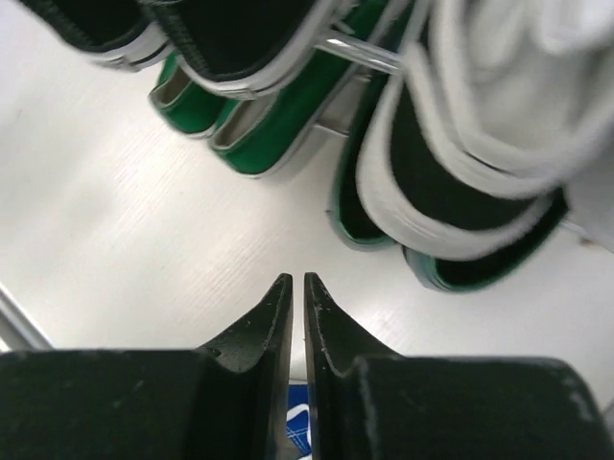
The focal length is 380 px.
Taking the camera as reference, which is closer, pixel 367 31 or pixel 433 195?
pixel 433 195

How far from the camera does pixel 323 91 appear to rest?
0.32 meters

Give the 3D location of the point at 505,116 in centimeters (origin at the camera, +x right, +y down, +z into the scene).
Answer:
(5.9, -3.5, 11.0)

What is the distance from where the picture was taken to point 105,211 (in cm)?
40.5

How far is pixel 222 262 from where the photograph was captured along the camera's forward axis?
388 mm

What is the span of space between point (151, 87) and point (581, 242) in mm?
463

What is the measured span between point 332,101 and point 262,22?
23.1cm

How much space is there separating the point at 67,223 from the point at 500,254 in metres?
0.43

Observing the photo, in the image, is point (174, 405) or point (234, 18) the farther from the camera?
point (234, 18)

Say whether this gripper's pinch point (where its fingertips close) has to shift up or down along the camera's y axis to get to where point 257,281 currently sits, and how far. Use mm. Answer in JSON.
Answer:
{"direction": "down", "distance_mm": 29}

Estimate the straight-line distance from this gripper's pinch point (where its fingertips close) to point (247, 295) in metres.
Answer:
0.25

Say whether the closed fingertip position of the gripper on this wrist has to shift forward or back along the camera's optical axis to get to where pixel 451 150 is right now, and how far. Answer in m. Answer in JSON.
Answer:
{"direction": "back", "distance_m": 0.034}

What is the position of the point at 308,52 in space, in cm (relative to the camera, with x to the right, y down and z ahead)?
(0.1, -8.9, 18.4)

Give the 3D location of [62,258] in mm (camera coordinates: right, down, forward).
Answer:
(-268, 28, 409)

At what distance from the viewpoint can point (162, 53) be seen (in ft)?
0.63

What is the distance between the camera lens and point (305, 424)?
0.31 metres

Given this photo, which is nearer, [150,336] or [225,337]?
[225,337]

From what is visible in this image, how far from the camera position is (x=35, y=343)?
0.41 m

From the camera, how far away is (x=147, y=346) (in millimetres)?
394

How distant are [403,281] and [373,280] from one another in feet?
0.09

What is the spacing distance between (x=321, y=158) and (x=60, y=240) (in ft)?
0.98

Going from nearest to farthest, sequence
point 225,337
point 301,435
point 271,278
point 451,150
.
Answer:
point 225,337 < point 451,150 < point 301,435 < point 271,278

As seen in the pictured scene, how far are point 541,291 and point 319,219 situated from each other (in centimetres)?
22.2

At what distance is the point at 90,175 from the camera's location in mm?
408

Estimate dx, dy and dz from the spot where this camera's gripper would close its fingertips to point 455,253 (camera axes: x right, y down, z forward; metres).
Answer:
(0.065, -0.012, 0.007)

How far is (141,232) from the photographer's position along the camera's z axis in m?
0.40

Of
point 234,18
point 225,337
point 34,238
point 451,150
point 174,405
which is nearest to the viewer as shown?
point 174,405
